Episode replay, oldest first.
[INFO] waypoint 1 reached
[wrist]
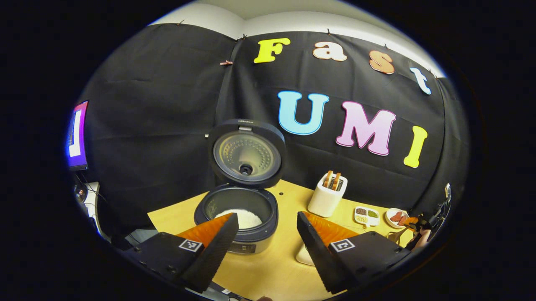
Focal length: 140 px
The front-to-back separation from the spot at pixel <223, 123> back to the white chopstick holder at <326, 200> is 16 centimetres.
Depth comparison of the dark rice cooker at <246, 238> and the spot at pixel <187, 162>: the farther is the spot at pixel <187, 162>.
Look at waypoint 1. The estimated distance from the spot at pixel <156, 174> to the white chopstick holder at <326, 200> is 96 centimetres.
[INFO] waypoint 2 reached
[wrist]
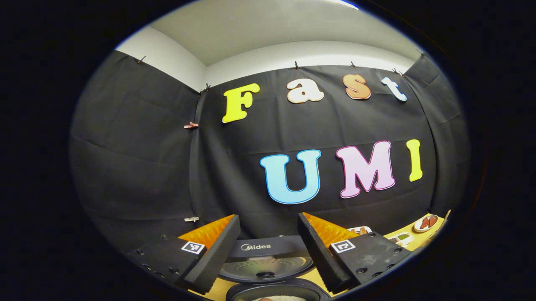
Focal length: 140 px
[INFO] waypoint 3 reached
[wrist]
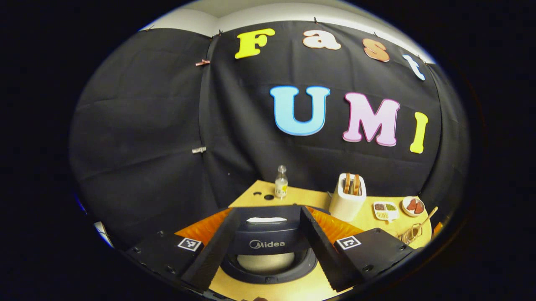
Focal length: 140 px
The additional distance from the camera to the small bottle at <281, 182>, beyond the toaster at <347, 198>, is 22 centimetres.
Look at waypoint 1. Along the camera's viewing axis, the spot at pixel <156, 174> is 63 centimetres out.
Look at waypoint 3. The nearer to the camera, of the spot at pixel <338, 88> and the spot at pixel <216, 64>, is the spot at pixel <338, 88>.
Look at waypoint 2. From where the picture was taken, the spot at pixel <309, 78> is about 79 centimetres away.
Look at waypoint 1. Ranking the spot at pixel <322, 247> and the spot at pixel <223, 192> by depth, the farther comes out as the spot at pixel <223, 192>.
